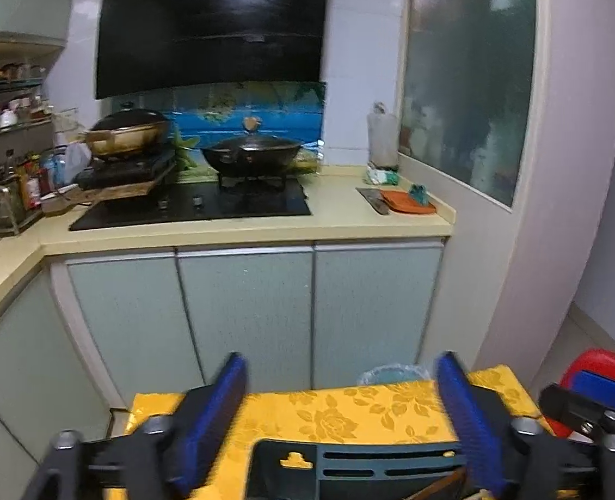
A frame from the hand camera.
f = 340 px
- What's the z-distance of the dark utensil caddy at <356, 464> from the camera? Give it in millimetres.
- The camera is separated from the dark utensil caddy at <356, 464> by 223 millimeters.
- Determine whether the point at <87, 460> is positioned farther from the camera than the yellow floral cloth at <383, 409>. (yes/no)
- no
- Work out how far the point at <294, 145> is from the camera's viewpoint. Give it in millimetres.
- In this image, the depth of the point at <294, 145> is roughly 969 millimeters.
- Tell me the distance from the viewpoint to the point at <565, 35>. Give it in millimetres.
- The point at <565, 35> sits 426 millimeters from the camera.
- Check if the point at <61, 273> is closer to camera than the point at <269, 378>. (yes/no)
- yes
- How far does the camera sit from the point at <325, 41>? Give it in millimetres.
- As far as I can tell, the point at <325, 41> is 1127 millimeters from the camera.
